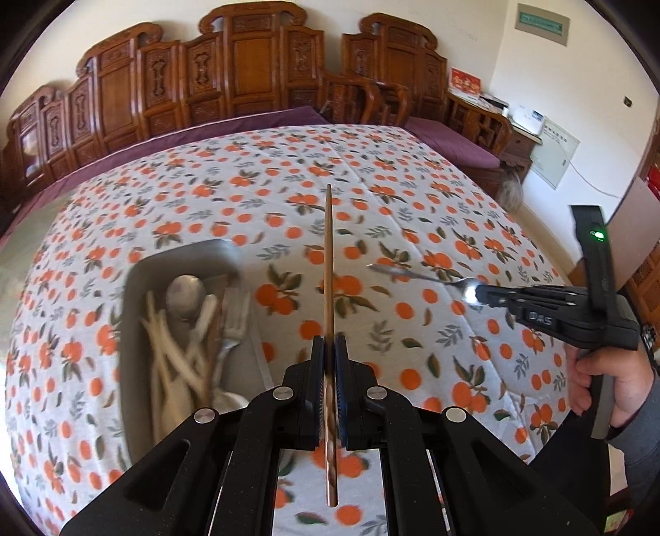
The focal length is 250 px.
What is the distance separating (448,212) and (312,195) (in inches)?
9.07

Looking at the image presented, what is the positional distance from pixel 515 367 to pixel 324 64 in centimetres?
138.7

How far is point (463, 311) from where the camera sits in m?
0.265

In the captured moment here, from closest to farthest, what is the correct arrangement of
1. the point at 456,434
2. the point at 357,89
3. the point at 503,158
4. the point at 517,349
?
1. the point at 456,434
2. the point at 517,349
3. the point at 357,89
4. the point at 503,158

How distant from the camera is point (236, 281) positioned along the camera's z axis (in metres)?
0.257

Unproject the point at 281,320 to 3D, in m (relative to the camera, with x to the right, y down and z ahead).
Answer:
(-0.047, 0.038, 0.240)

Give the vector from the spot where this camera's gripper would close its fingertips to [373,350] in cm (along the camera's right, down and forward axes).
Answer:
(4.1, 3.1, 9.9)

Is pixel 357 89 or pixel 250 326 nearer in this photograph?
pixel 250 326

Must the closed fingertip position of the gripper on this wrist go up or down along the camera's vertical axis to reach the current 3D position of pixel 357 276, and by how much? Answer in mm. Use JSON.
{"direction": "up", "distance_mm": 39}

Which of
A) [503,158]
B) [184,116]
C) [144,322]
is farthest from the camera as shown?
[503,158]

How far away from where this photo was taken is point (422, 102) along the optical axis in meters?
1.168

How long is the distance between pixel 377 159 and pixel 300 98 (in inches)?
34.21

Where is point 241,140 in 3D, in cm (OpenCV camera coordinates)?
(-20.9, -33.1, 50.8)

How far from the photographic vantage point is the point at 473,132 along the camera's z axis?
1.064 metres

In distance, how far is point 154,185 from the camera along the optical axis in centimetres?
37.9

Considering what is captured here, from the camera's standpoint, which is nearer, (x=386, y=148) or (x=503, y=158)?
(x=386, y=148)

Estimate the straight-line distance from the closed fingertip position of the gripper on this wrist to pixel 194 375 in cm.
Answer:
12.6

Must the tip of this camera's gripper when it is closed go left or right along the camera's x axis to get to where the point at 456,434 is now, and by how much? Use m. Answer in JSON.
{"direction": "right", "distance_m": 0.034}

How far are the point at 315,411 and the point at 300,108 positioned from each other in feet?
4.248

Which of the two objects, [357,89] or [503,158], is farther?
[503,158]

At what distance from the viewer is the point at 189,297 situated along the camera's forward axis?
0.743 ft

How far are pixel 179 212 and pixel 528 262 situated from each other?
0.579 m

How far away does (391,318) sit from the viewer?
0.831 ft

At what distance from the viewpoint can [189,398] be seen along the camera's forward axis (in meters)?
0.168

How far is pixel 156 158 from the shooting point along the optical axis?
45.3cm

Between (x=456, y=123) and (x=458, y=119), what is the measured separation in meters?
0.029

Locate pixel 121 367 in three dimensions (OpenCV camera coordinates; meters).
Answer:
(-0.162, 0.068, 0.139)
